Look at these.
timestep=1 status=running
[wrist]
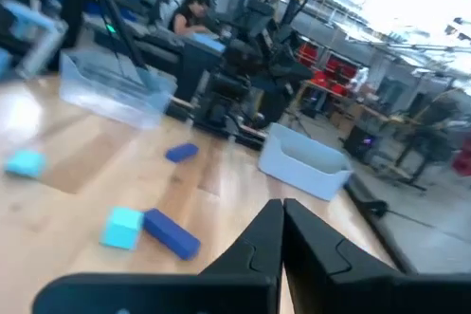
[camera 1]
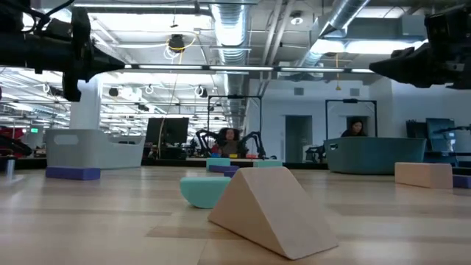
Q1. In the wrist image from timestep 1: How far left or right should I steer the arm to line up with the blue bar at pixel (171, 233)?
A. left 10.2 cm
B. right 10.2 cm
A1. A

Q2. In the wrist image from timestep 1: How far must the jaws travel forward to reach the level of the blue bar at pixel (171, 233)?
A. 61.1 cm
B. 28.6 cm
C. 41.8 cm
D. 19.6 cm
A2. D

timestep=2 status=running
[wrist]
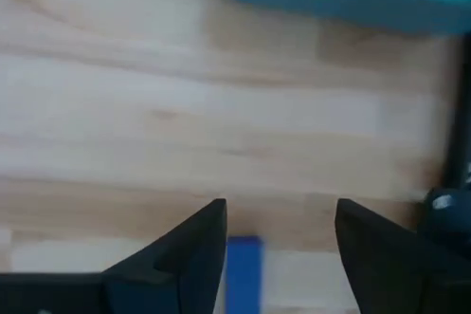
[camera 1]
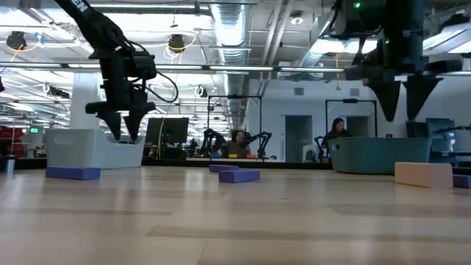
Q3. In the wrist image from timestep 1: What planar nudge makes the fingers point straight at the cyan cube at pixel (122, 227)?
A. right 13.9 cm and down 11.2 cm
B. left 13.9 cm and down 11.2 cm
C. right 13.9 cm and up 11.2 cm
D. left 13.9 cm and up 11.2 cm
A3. B

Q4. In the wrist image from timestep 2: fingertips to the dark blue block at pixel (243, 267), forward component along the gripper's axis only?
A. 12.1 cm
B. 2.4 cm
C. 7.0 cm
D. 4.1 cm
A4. C

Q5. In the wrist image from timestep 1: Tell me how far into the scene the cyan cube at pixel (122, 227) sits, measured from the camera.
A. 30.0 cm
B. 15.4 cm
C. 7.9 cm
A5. A

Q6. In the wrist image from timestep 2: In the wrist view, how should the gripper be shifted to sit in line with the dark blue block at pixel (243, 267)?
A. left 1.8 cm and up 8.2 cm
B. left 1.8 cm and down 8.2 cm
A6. B

